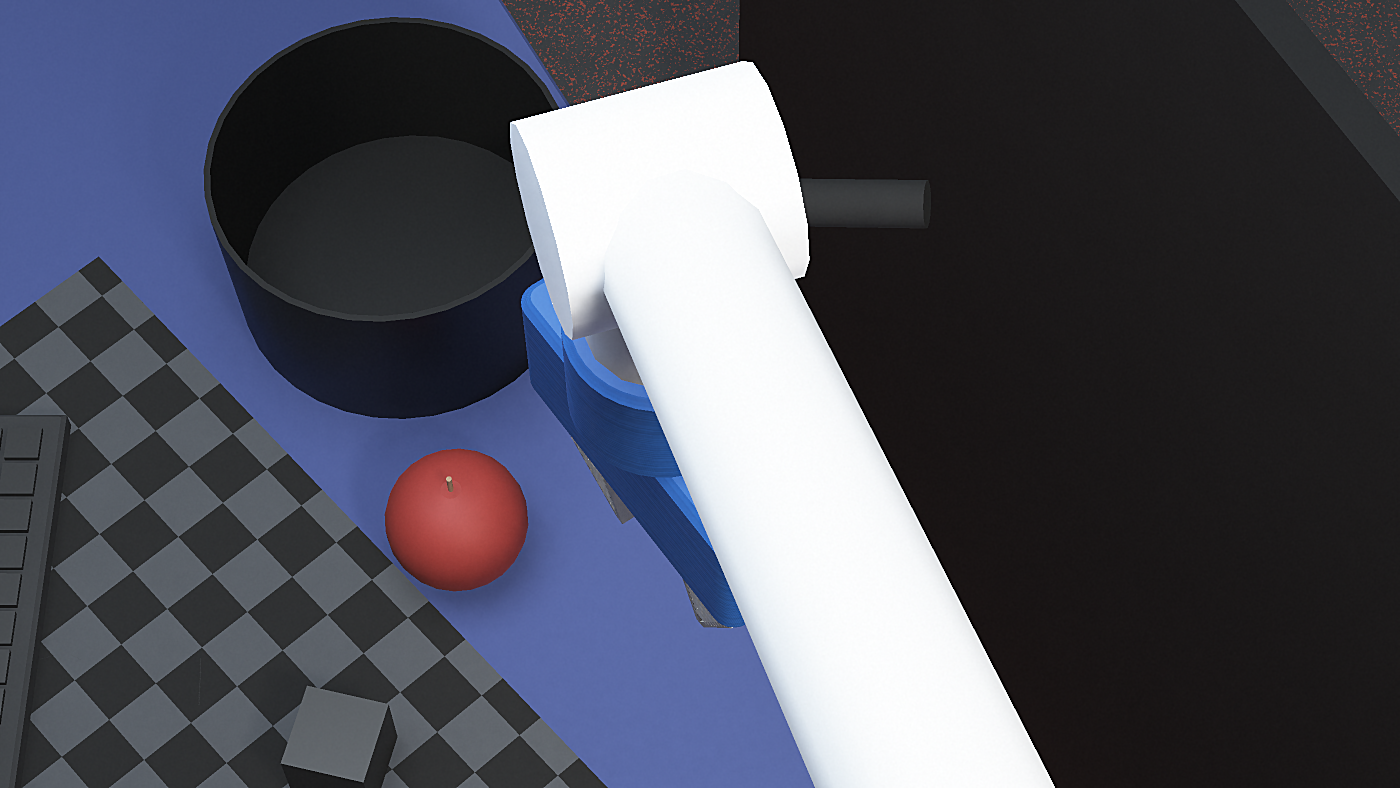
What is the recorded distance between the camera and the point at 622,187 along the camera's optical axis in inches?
30.92

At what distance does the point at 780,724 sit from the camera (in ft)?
4.027

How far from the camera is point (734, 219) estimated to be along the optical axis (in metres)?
0.774

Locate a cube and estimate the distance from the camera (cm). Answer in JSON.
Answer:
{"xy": [339, 742], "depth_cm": 118.4}

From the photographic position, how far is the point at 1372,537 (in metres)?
1.353

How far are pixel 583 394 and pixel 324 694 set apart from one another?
36.1cm

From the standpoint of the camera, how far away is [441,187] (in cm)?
136.6

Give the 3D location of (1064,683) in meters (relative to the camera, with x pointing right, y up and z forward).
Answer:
(0.253, -0.201, 1.895)

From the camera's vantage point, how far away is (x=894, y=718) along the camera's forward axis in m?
0.631

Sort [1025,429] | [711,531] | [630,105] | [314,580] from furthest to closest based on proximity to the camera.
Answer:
[1025,429], [314,580], [630,105], [711,531]

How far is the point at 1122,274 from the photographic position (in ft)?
4.887

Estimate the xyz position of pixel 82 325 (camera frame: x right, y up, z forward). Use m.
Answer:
(-0.302, 0.033, 1.332)

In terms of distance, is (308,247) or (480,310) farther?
(308,247)

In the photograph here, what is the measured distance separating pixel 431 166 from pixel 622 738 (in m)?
0.323

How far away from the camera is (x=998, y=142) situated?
1567mm

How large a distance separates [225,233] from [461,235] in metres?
0.124

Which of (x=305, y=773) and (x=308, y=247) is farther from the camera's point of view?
(x=308, y=247)

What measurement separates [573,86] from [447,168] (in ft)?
3.719
